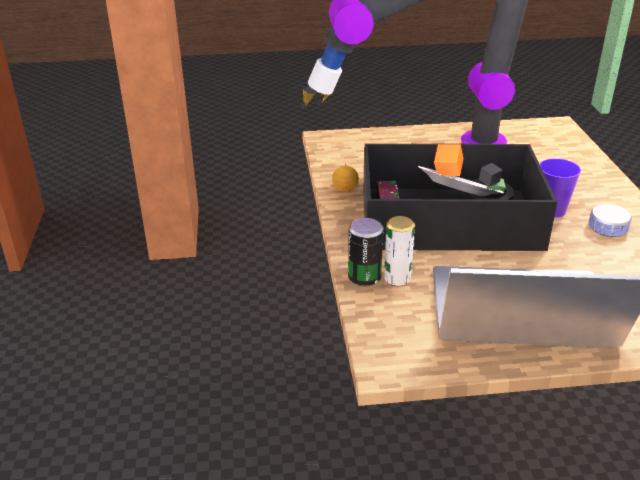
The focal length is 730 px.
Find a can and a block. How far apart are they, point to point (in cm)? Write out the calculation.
Can: at (365, 251), depth ≈ 139.1 cm
Block: at (448, 160), depth ≈ 160.7 cm
Gap across the image ≈ 27.6 cm
Depth gap = 160.7 − 139.1 = 21.6 cm
Total distance = √(gap across the image² + depth gap²) = √(27.6² + 21.6²) = 35.0 cm
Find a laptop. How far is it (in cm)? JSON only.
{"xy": [535, 306], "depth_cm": 120.6}
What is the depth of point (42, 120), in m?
3.953
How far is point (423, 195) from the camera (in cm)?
172.7
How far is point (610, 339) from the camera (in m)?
1.265
